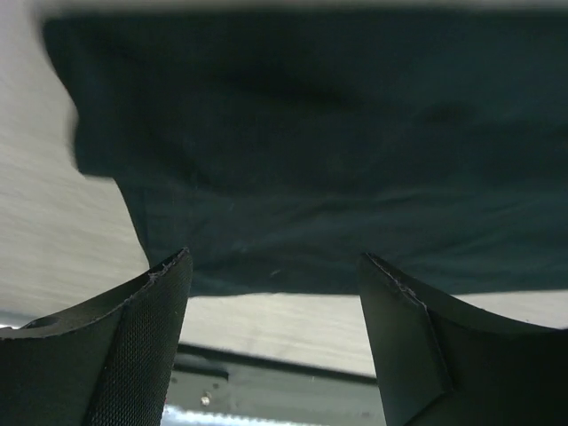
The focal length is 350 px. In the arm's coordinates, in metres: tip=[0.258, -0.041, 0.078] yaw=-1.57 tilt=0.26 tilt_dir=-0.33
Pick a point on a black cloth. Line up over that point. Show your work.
Black cloth: at (280, 142)
Going straight down, the gripper lands at: (267, 180)
Gap right in the image ~ 0.007 m
Gap up in the image ~ 0.024 m
Image right, in the arm's axes = (cos(yaw), sin(yaw)) = (cos(-1.57), sin(-1.57)) = (0.001, -1.000)
Image up, in the arm's axes = (-sin(yaw), cos(yaw)) = (1.000, 0.001)
Move = gap right * image right + gap up * image up = 0.007 * (0.001, -1.000) + 0.024 * (1.000, 0.001) = (0.024, -0.007) m
Target = tip + move = (0.258, -0.041) + (0.024, -0.007) = (0.282, -0.048) m
Length of the move = sqrt(0.024**2 + (-0.007)**2) = 0.025 m
Lined up already (within 0.02 m)? 0.025 >= 0.02, so no
